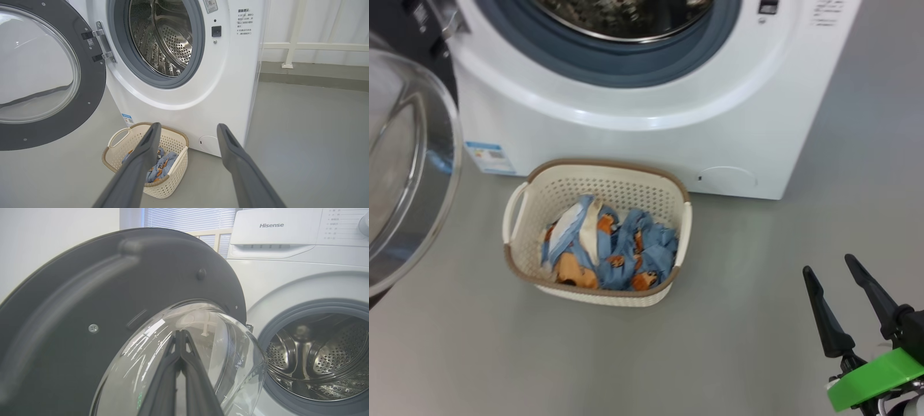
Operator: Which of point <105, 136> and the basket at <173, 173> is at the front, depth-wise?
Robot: The basket at <173, 173>.
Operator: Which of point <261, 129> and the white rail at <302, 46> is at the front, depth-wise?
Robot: Point <261, 129>.
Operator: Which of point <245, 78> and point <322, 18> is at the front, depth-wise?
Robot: Point <245, 78>.
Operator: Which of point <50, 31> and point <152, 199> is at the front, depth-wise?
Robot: Point <50, 31>.
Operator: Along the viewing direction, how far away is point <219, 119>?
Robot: 43.6 centimetres.
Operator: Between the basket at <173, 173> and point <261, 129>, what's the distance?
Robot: 46.7 centimetres.
